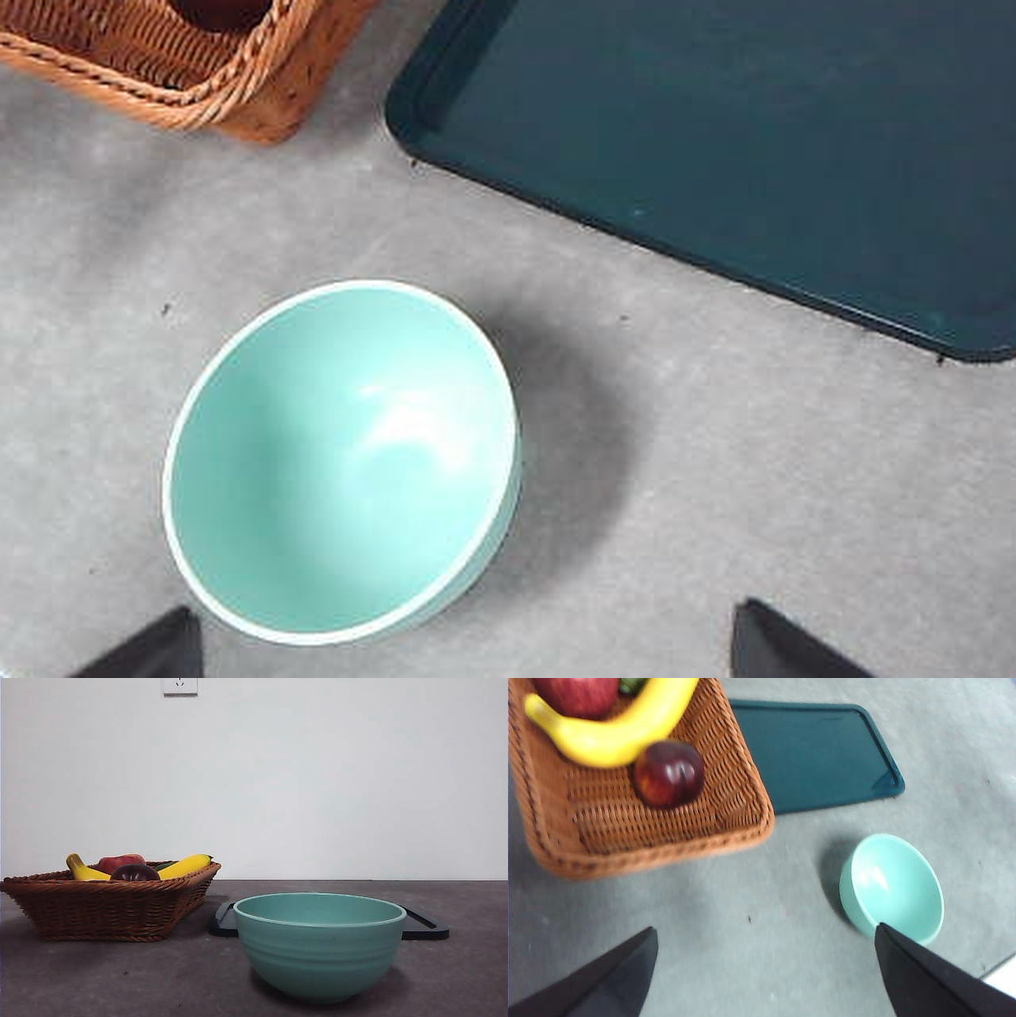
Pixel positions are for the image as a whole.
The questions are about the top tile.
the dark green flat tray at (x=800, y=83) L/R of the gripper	Right.
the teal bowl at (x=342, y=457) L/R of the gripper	Left.
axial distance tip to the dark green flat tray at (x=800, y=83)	29.4cm.
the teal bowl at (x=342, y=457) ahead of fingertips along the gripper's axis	24.1cm.
